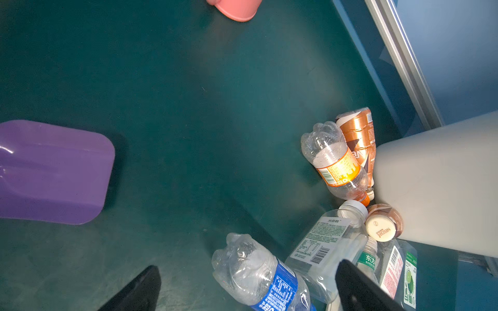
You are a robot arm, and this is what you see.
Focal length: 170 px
- how far to the pink watering can at (239, 10) from the fingertips
Round it.
- 30 cm
- Report fingertip-to-blue label at (279, 297) range. Round it.
- 11 cm
- Straight-line distance, gripper fingertips to the white cap at (381, 227)? Round it.
- 23 cm
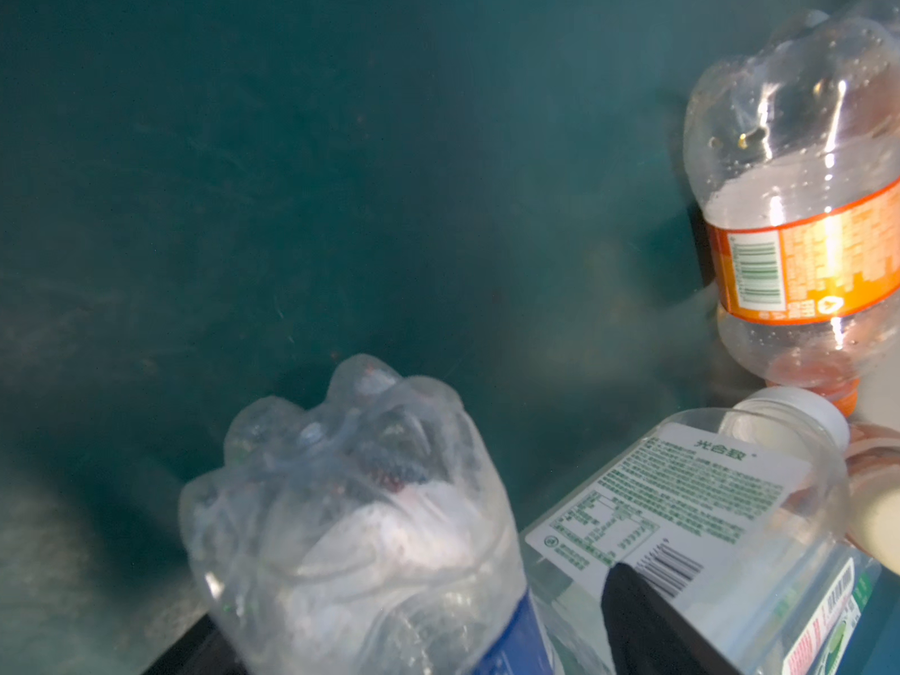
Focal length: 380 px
- how far to the white cap at (801, 400) from the fingertips
Round it.
- 18 cm
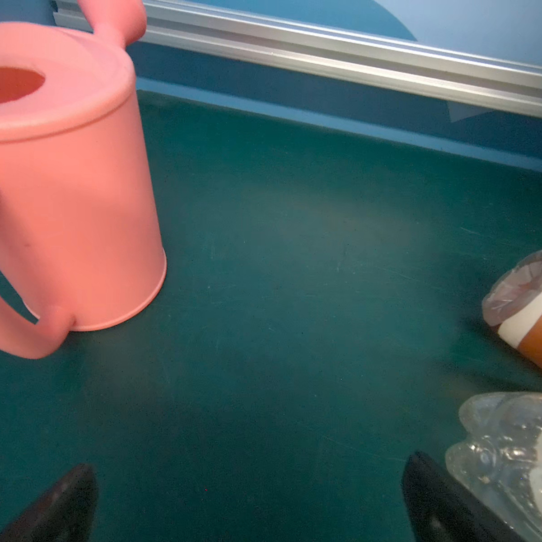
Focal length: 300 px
- how far to the pink watering can at (8, 104) from the fingertips
Round it.
- 14 cm
